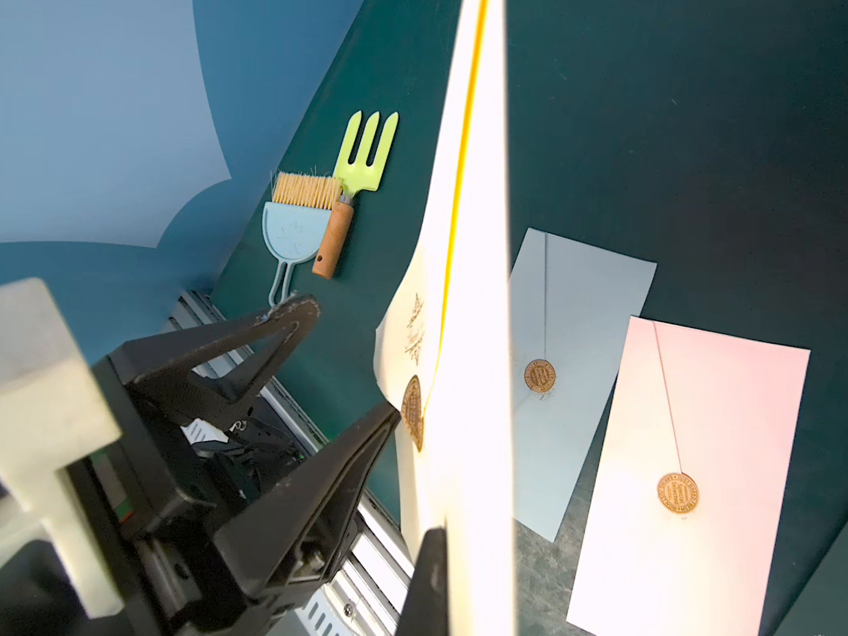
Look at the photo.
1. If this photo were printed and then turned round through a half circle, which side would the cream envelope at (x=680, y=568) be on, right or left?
left
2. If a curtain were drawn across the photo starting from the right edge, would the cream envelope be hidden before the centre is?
yes
